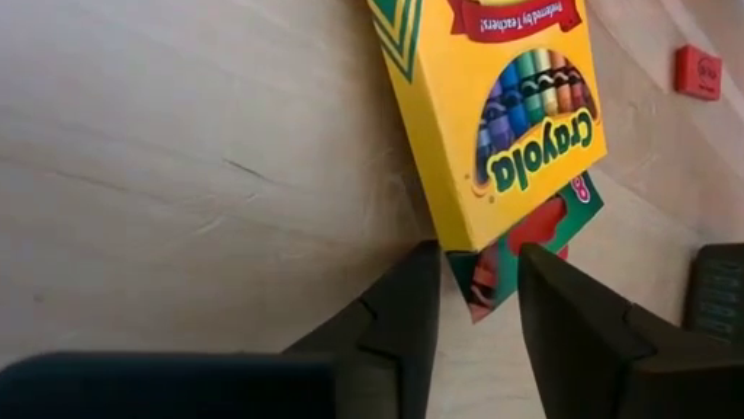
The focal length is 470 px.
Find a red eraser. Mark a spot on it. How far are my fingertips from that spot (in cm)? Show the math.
Where the fingertips would meet: at (476, 262), depth ~ 11.0 cm
Red eraser: at (698, 80), depth ~ 21.8 cm
Ahead = object depth - fingertip depth = 21.8 - 11.0 = 10.8 cm
Right of the fingertips ~ 11.4 cm
Down from the fingertips ~ -6.5 cm
Distance = sqrt(ahead**2 + right**2 + down**2) = sqrt(10.8**2 + 11.4**2 + (-6.5)**2) = 17.0 cm
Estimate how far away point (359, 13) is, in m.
0.10
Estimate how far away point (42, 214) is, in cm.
6.6
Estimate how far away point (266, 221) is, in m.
0.09
